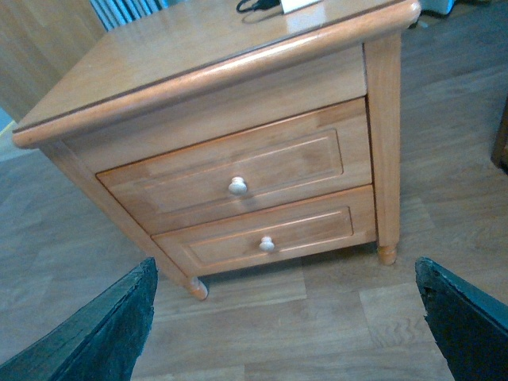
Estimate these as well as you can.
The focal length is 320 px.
How far forward is the round knob at pixel 236,188, measured from the fingertips along where the gripper points? (Unit: inches) A rough figure will do. Number only.

12

How far forward is the drawer at pixel 313,154, measured from the fingertips along where the gripper points? (Unit: inches) A rough figure will do. Number only.

12

Is the drawer at pixel 313,154 on the gripper's right or left side?

right

Figure out whether the round knob at pixel 236,188 lies left or right of the hand.

left

